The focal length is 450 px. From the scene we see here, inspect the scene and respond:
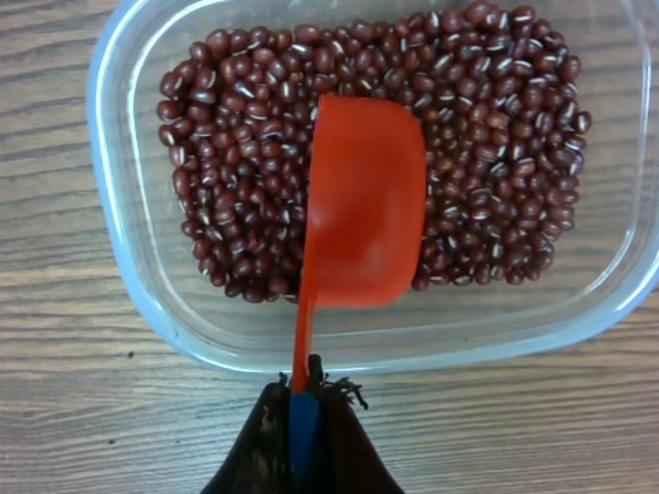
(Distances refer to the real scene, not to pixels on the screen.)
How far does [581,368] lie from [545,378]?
0.058 ft

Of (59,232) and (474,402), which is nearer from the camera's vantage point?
(59,232)

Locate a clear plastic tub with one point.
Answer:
[142, 275]

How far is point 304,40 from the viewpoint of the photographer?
0.143 m

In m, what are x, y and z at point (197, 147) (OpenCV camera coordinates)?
(-0.044, -0.033, 0.147)

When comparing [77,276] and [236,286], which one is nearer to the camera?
[236,286]

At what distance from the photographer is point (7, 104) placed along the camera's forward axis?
176mm

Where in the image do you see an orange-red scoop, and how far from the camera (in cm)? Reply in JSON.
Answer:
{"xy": [359, 206], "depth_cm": 11.2}

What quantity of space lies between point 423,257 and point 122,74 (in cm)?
10.8

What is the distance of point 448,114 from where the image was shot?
152 millimetres

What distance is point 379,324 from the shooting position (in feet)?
0.685

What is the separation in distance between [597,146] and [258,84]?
5.74 inches

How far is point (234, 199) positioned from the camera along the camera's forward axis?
0.152 metres

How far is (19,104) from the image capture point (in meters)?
0.177

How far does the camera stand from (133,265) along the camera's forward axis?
0.120 metres

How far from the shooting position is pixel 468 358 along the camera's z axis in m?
0.136

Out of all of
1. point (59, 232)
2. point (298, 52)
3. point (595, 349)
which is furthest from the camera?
point (595, 349)

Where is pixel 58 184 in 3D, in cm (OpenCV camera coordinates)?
(-11.6, -2.7, 18.6)

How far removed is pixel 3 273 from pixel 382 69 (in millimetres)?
185
